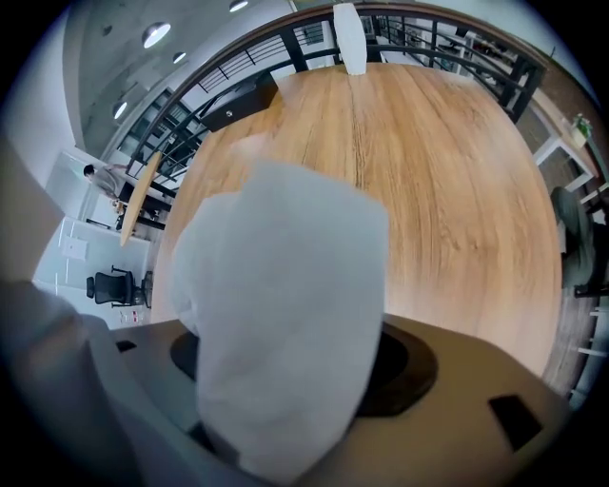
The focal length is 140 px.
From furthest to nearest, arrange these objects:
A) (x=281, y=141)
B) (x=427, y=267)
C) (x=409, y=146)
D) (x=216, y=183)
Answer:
(x=216, y=183) > (x=281, y=141) > (x=409, y=146) > (x=427, y=267)

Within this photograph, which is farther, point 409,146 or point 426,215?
point 409,146

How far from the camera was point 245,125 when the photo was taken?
33.1 centimetres

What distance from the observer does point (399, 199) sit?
6.46 inches

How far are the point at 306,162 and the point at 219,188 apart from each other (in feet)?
0.67

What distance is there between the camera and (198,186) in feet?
1.08

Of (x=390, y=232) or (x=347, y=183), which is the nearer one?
(x=390, y=232)

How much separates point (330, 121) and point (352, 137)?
2.74 inches

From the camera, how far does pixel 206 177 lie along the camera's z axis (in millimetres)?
324

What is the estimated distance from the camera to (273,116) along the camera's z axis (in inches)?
11.73

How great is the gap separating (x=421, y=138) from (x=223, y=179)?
0.40m

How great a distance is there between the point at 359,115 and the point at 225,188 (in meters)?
0.31

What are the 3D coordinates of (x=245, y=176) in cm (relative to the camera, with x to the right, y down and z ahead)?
(-11.6, -12.8, 26.7)

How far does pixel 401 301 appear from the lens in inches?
5.43

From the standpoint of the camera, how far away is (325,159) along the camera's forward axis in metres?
0.21

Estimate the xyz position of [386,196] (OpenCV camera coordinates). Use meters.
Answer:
(0.112, -0.057, 0.170)

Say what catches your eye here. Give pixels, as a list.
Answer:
- packet [285, 314]

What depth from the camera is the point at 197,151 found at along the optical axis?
1.336 feet
